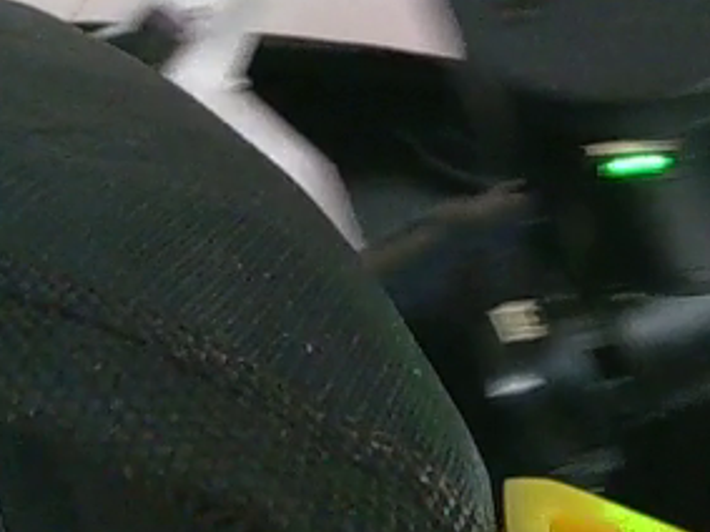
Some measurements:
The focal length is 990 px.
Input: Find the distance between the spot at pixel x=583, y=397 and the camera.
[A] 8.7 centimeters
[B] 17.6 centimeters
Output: B
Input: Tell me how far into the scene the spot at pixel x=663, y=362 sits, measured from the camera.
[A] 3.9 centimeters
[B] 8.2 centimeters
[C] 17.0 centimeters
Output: C
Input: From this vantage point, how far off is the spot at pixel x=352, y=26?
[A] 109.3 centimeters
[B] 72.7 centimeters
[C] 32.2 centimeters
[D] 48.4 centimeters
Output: D
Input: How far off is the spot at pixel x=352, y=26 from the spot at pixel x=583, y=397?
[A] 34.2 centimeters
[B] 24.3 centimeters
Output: A
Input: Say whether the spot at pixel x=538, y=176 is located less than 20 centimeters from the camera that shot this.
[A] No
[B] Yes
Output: B
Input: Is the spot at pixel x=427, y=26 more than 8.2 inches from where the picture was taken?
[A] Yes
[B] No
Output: A
